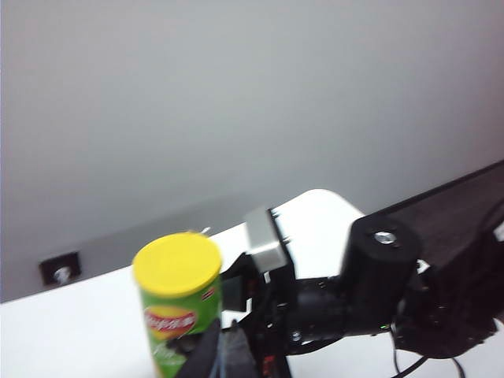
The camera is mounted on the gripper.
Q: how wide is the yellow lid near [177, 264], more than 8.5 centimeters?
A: No
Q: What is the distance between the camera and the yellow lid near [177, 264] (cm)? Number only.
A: 28.8
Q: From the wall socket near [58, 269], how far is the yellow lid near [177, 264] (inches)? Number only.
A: 29.1
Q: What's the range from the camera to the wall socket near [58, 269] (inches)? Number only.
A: 34.6
